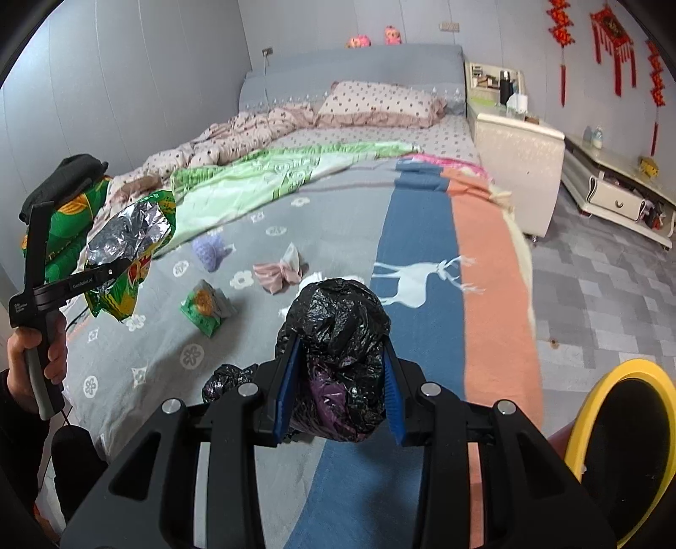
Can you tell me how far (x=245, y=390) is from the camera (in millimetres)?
72

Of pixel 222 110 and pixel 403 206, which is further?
pixel 222 110

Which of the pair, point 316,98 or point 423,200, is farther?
point 316,98

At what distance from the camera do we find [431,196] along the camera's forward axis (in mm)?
510

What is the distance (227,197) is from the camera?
702 millimetres

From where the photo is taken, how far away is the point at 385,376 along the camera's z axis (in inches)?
3.67

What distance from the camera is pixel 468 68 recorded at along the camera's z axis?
4.095 feet

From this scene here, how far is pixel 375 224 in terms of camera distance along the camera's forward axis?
479mm

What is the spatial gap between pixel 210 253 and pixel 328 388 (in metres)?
0.444

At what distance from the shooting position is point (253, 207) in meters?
0.630

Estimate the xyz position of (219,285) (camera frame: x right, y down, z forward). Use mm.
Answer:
(-216, 20, 431)

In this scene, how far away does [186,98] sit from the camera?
57.60 inches

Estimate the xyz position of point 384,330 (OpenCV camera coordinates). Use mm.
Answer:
(17, 22, 99)

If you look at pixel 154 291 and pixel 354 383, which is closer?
pixel 354 383

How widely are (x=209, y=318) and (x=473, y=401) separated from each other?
36.5 cm

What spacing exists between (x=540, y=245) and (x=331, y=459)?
142.0 cm

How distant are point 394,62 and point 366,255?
6.059 ft

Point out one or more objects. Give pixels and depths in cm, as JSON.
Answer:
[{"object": "small green snack packet", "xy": [203, 308], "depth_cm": 35.4}, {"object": "pink knotted cloth", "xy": [278, 272], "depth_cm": 39.2}, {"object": "crumpled black plastic bag", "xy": [338, 359], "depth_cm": 9.3}, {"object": "purple knitted ball", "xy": [209, 251], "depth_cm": 45.1}]
